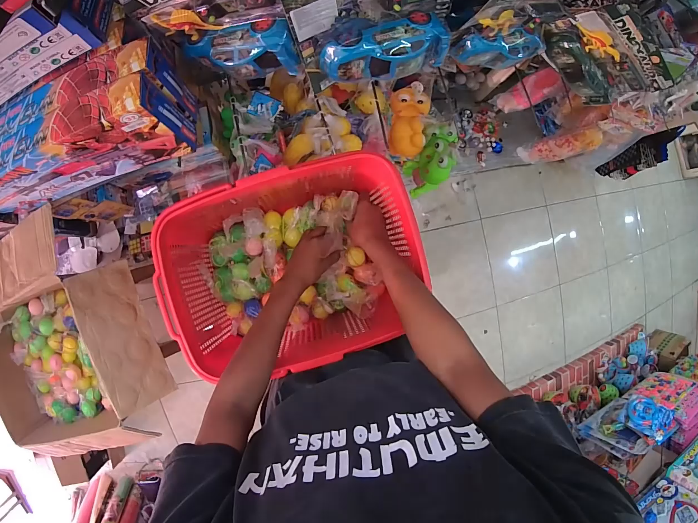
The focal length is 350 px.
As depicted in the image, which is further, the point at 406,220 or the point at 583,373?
the point at 583,373

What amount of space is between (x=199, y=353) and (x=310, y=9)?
1.642 ft

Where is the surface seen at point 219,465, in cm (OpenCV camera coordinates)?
(-12.0, 19.0, 26.4)

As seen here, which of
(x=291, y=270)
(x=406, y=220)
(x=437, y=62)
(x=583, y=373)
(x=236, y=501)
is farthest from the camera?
(x=583, y=373)

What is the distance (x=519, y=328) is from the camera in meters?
1.460

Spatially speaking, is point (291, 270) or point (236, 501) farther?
point (291, 270)

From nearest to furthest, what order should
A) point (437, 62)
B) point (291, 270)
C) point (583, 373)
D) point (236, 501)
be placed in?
1. point (236, 501)
2. point (437, 62)
3. point (291, 270)
4. point (583, 373)

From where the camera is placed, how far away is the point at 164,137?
38.3 cm

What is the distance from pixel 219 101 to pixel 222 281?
39.1cm

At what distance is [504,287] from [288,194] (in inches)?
44.67

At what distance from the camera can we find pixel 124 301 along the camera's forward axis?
517 mm

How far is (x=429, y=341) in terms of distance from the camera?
1.362ft

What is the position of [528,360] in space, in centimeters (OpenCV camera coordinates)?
(88.4, 47.7, 147.2)

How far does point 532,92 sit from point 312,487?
120.4 centimetres

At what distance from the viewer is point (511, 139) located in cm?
136.4

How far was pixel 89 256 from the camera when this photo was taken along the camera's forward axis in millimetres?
1131

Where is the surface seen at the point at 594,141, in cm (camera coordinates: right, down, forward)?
(77.8, -38.9, 84.0)

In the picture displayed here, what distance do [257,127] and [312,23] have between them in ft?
1.230

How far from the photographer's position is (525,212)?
1.482m

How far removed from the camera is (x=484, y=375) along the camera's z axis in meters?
0.332

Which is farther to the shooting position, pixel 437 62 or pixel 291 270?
pixel 291 270

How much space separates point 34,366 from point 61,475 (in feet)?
2.705

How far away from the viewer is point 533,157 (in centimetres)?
104.6
